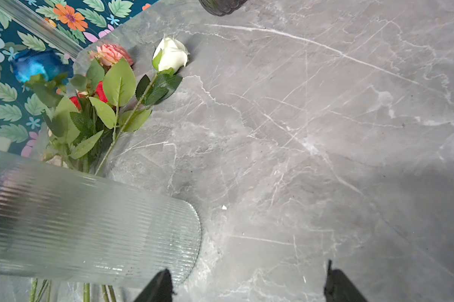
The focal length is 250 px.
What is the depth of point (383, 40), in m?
0.24
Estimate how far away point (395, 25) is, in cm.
24.0
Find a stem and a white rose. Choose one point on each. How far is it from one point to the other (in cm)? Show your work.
Stem: at (32, 292), depth ≈ 37.3 cm
White rose: at (171, 52), depth ≈ 38.2 cm
Offset across the image ≈ 39.1 cm
Depth offset = 38.2 - 37.3 = 0.9 cm
Distance = √(offset across the image² + depth offset²) = √(39.1² + 0.9²) = 39.1 cm
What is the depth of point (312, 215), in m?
0.21
